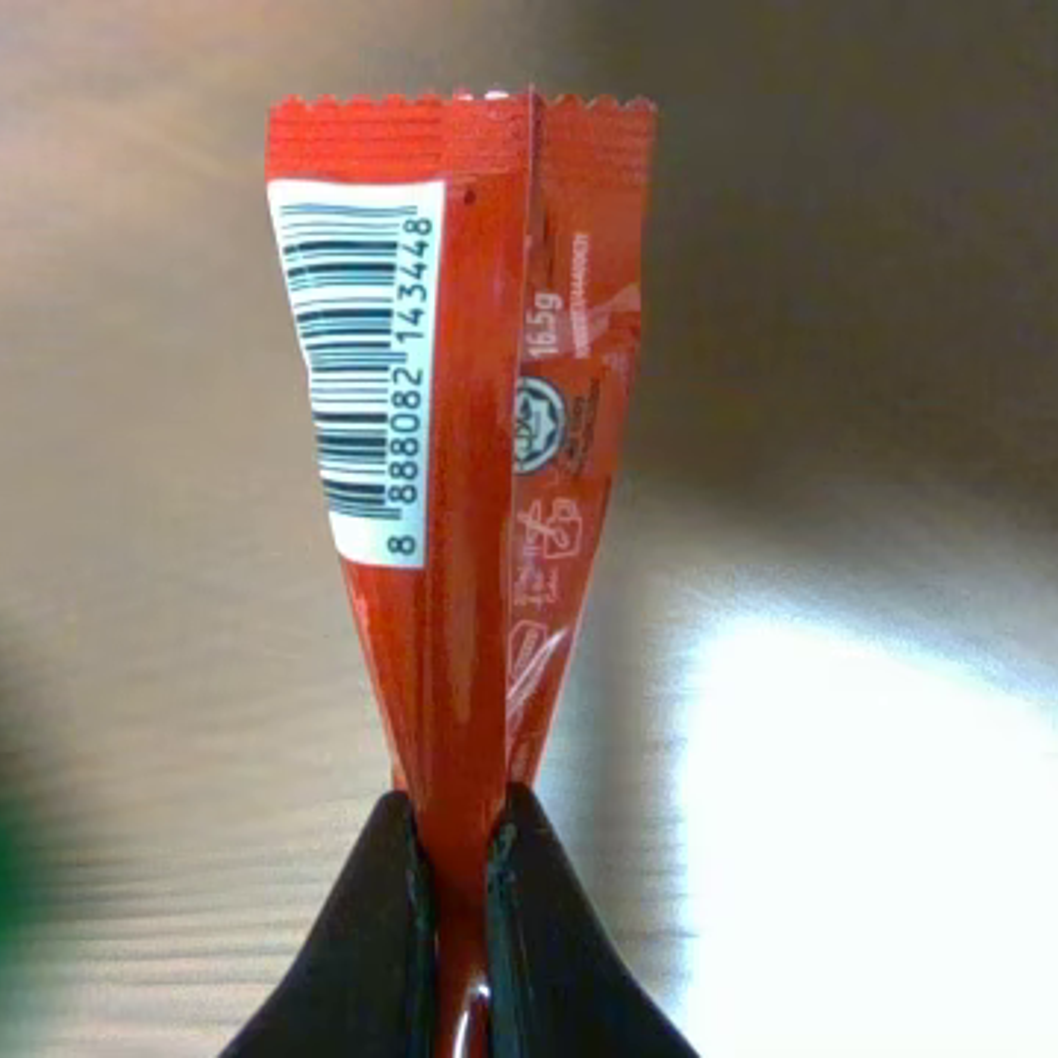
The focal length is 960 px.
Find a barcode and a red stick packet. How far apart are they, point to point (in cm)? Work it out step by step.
Barcode: pixel (357, 230), depth ~ 7.8 cm
Red stick packet: pixel (456, 204), depth ~ 7.7 cm
Difference across the image ~ 0.8 cm
Depth difference = 7.8 - 7.7 = 0.1 cm
Distance = sqrt(difference across the image**2 + depth difference**2) = sqrt(0.8**2 + 0.1**2) = 0.8 cm
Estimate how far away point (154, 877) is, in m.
0.179
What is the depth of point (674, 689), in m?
0.132
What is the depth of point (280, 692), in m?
0.159
